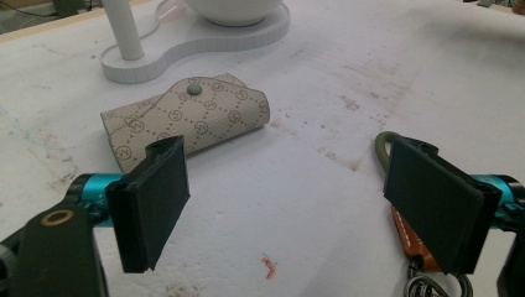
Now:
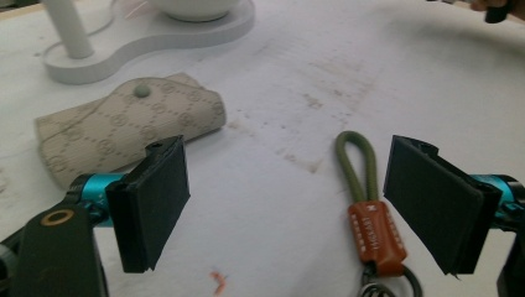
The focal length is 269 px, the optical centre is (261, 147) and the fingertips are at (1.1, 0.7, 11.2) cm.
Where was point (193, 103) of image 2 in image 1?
[241, 101]
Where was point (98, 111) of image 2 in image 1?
[157, 107]
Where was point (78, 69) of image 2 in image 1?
[131, 70]
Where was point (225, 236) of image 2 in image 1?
[273, 226]
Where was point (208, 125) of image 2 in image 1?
[254, 123]
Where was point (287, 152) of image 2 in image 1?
[328, 151]
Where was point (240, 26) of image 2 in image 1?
[277, 30]
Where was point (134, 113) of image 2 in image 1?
[188, 109]
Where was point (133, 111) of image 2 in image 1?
[187, 108]
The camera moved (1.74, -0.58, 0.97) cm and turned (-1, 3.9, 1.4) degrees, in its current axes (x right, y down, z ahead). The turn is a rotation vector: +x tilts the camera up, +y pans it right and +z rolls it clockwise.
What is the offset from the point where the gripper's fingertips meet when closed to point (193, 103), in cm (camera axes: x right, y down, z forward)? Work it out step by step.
Same point in image 1: (241, 101)
Lens distortion: small
Corrected for the turn = (241, 101) rotated by (1, -3.9, -1.4) degrees = (221, 97)
Parallax in x = 221 - 193 = 28 px
Pixels from centre = 221 - 261 = -40 px
Depth = (focal length * move right - pixels from centre * move ahead) / parallax = (269 * 1.74 - (-40) * 0.97) / 28 = (468.06 - (-38.8)) / 28 = 506.86 / 28 = 18.1 cm
Right of the camera = (x - centre x) * depth / focal length = (193 - 261) * 18.1 / 269 = -4.6 cm
Down from the camera = (y - centre y) * depth / focal length = (103 - 147) * 18.1 / 269 = -3.0 cm
Offset = (right, down, depth) - fingertips = (-4.6, -3.0, 18.1) - (1.1, 0.7, 11.2) = (-5.7, -3.7, 6.9) cm
Between the fingers? no
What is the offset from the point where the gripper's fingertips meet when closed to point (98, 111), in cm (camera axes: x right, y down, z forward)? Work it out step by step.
Same point in image 1: (157, 107)
Lens distortion: small
Corrected for the turn = (157, 107) rotated by (1, -3.9, -1.4) degrees = (134, 104)
Parallax in x = 134 - 98 = 36 px
Pixels from centre = 134 - 261 = -127 px
Depth = (focal length * move right - pixels from centre * move ahead) / parallax = (269 * 1.74 - (-127) * 0.97) / 36 = (468.06 - (-123.19)) / 36 = 591.25 / 36 = 16.4 cm
Right of the camera = (x - centre x) * depth / focal length = (98 - 261) * 16.4 / 269 = -9.9 cm
Down from the camera = (y - centre y) * depth / focal length = (111 - 147) * 16.4 / 269 = -2.2 cm
Offset = (right, down, depth) - fingertips = (-9.9, -2.2, 16.4) - (1.1, 0.7, 11.2) = (-11.0, -2.9, 5.2) cm
Between the fingers? no
